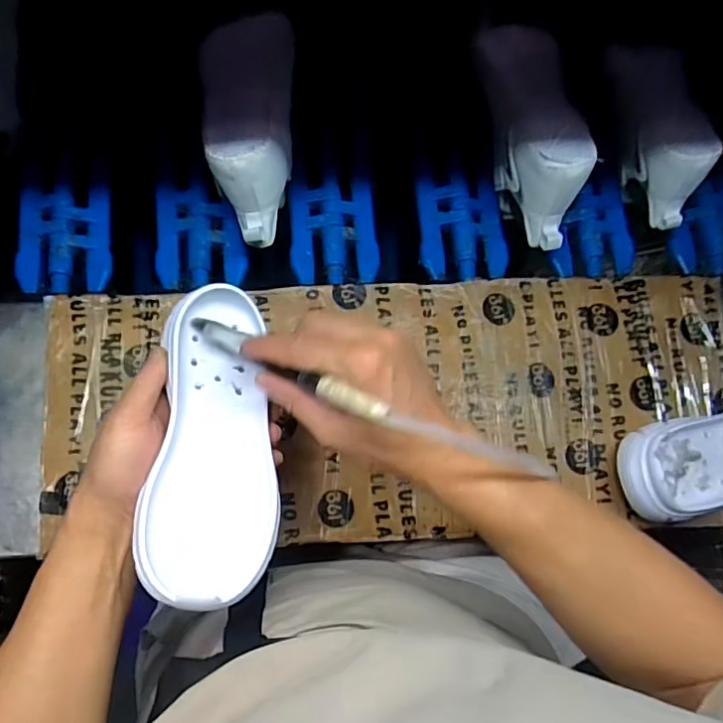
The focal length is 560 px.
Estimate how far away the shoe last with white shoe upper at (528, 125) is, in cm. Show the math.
Edge pixels: (518, 25), (553, 250)
Actual span ≈ 23.2 cm
Span in the image = √((553 − 518)² + (250 − 25)²) = 228 px
Distance = focal length × actual span / span in the image = 560 × 23.2 / 228 = 57.0 cm
